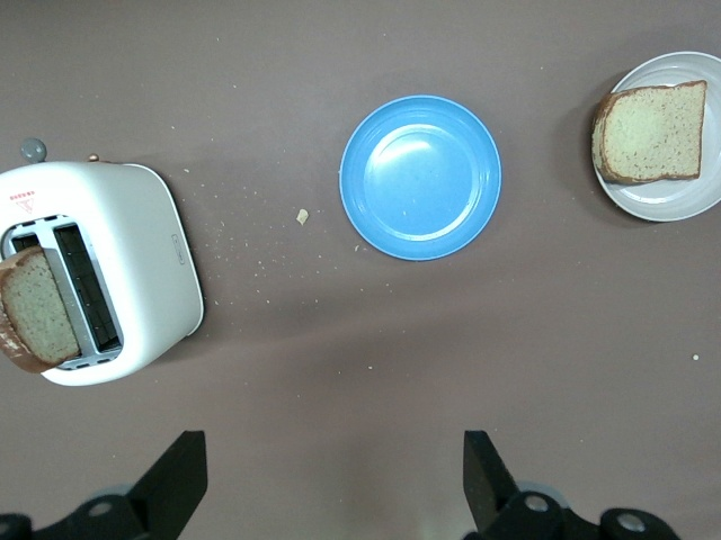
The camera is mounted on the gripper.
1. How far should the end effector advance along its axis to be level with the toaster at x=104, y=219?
Approx. 255 millimetres
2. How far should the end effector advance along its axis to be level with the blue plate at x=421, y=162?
Approx. 398 millimetres
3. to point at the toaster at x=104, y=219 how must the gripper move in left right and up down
Left 237 millimetres / up 92 millimetres
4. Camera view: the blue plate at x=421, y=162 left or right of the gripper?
Right
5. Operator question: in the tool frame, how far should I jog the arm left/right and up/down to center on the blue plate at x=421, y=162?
Right 81 millimetres / up 168 millimetres
